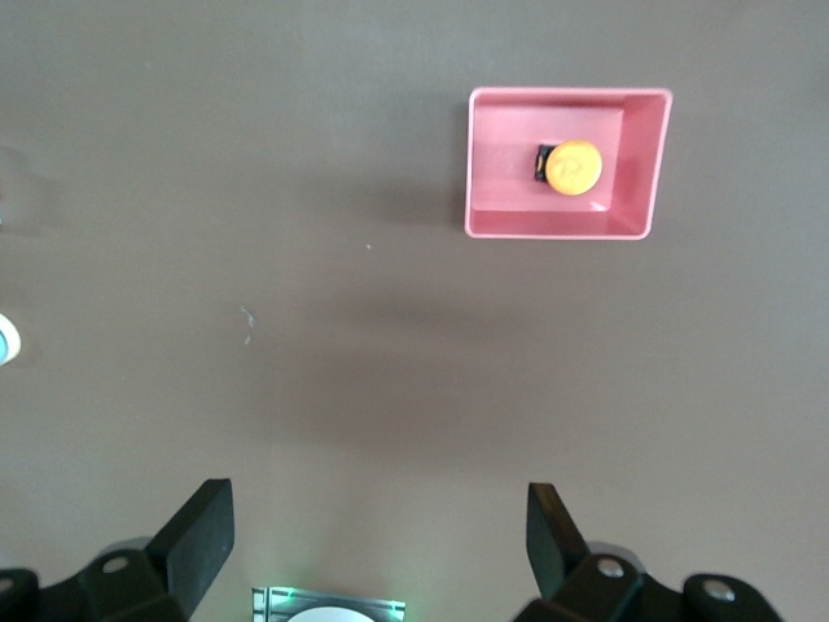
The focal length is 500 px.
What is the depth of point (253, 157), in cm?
44.4
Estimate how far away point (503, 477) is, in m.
0.564
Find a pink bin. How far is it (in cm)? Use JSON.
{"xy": [558, 223], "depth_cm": 42.5}
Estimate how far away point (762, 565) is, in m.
0.603
